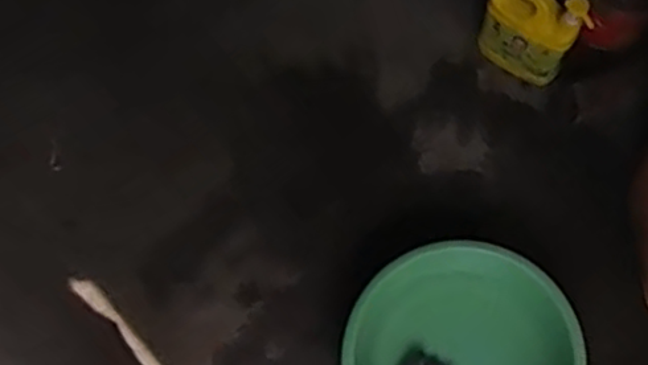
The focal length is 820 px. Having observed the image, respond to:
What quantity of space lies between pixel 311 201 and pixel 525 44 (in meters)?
0.440

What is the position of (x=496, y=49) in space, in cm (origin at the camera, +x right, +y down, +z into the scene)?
(29.7, -22.9, 139.8)

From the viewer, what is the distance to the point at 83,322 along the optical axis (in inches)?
54.63

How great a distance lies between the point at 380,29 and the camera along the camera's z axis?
1561 millimetres

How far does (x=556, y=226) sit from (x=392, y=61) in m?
0.442

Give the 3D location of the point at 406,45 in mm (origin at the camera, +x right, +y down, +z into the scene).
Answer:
(158, -260, 1558)

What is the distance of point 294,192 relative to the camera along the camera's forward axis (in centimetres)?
139.1

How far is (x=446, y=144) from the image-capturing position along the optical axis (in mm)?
1415

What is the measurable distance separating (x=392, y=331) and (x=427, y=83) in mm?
461

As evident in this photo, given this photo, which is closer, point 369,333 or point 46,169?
point 369,333

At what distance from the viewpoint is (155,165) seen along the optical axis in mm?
1432

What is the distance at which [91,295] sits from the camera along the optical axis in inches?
55.06

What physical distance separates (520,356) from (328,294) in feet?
1.039

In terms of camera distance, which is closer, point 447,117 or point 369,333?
point 369,333

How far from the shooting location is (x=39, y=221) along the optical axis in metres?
1.424

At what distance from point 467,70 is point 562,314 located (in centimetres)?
47.7

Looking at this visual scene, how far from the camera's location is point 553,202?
1.382 meters

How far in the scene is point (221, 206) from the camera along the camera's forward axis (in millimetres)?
1413

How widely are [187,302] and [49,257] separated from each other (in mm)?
243

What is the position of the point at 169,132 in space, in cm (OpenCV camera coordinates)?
(-26.4, -8.5, 144.1)

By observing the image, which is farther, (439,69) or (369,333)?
(439,69)
